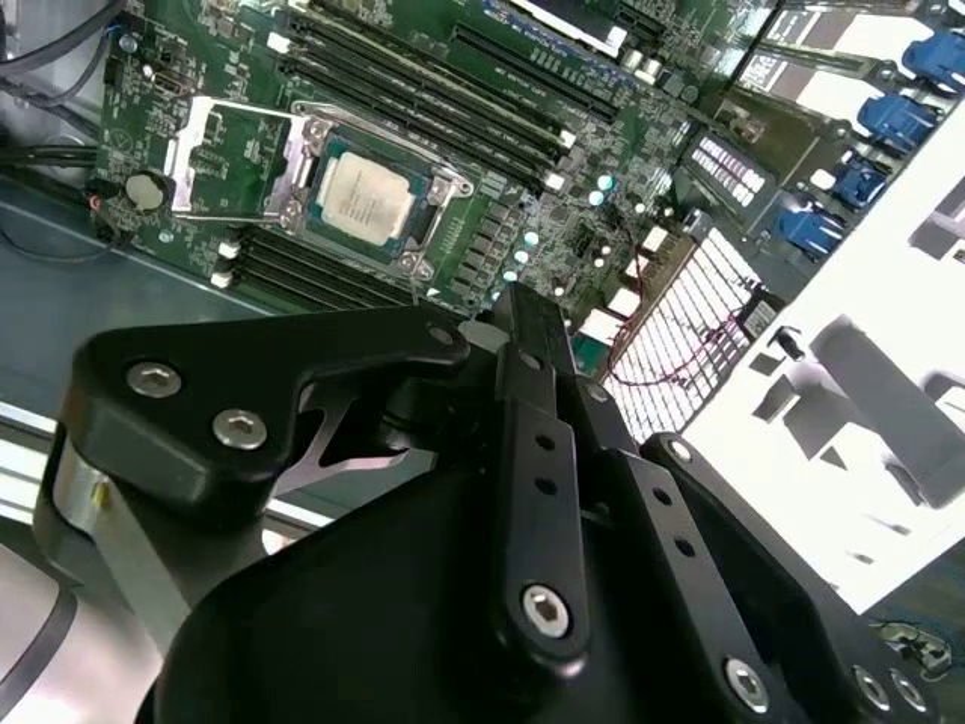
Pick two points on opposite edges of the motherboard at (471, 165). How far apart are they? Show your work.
Physical size: about 31.8 cm
Edges: (97, 165), (674, 165)
Size in the image = 674 - 97 = 577 px
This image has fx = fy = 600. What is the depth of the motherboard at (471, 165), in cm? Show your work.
Depth = focal length * physical size / size in the image = 600 * 31.8 / 577 = 33.1 cm
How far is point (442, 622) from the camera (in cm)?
6.7
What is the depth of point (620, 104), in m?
0.304
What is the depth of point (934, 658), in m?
2.010
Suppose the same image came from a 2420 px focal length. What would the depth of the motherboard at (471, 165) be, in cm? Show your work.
Depth = focal length * physical size / size in the image = 2420 * 31.8 / 577 = 133.4 cm
